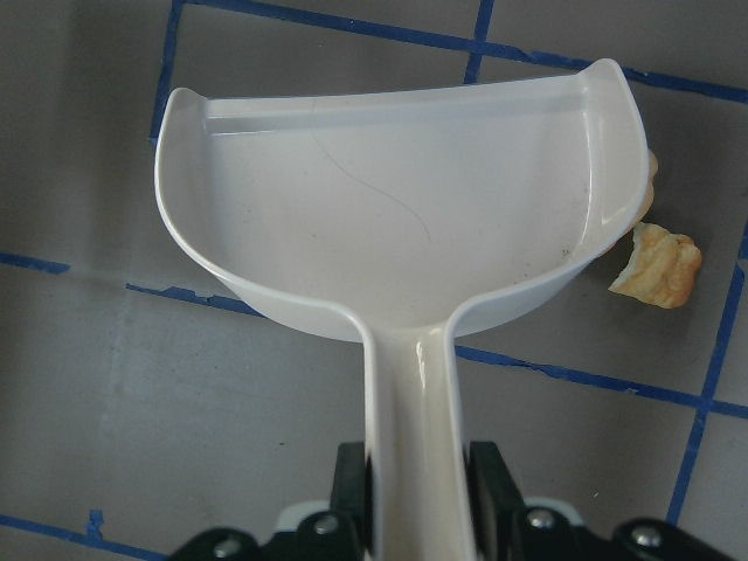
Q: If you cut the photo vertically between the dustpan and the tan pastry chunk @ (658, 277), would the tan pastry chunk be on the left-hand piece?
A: no
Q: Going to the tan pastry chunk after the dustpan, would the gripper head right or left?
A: right
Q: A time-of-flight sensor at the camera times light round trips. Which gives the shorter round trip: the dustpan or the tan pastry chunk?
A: the dustpan
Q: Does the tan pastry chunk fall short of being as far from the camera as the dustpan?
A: no
